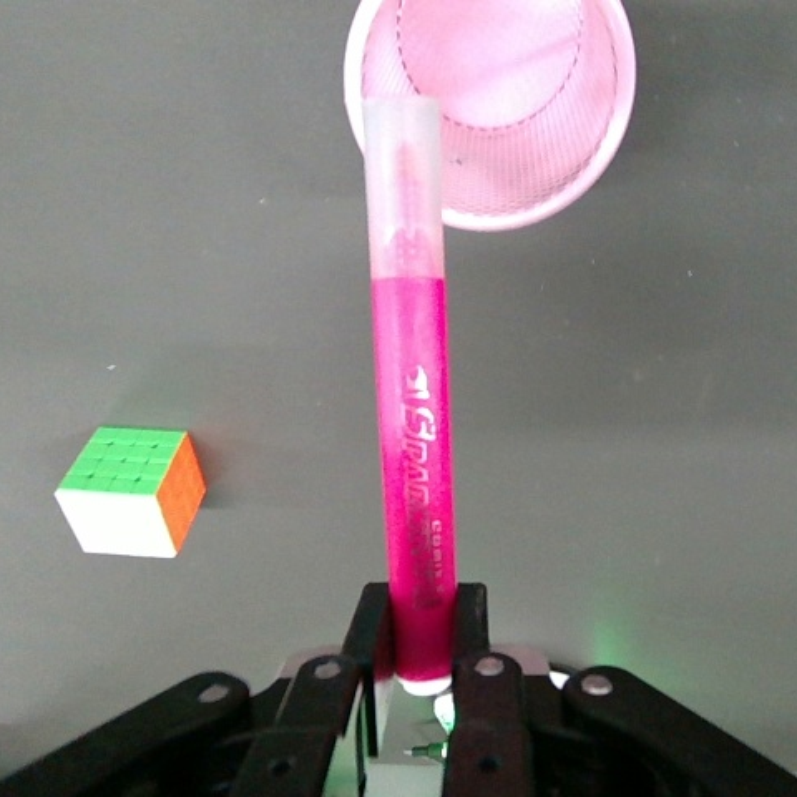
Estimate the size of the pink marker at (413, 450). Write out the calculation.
Real span ≈ 12.6 cm
Endpoints: (400, 98), (422, 692)
Apparent span = √((422 - 400)² + (692 - 98)²) = 594 px
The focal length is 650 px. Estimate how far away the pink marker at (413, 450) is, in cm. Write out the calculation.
Distance from the camera = focal length × real span / apparent span = 650 × 12.6 / 594 = 13.8 cm
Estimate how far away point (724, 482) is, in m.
0.445
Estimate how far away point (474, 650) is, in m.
0.129
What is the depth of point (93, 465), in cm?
40.2
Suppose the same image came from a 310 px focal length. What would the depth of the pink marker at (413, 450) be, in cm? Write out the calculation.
Distance from the camera = focal length × real span / apparent span = 310 × 12.6 / 594 = 6.6 cm
